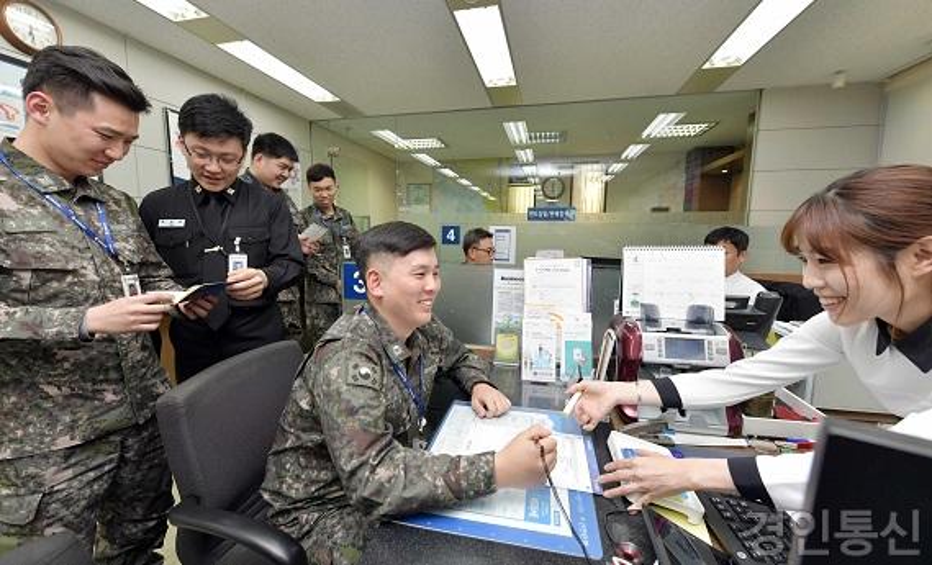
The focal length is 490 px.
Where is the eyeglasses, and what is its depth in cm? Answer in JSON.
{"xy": [210, 158], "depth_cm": 154.6}
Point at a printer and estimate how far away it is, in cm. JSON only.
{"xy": [675, 357], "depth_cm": 136.2}
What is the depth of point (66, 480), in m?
1.15
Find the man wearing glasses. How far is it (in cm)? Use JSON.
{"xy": [221, 238], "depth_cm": 163.2}
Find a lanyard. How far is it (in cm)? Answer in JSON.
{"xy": [408, 384], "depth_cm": 117.0}
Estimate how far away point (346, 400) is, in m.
0.97
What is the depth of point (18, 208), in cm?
113.9
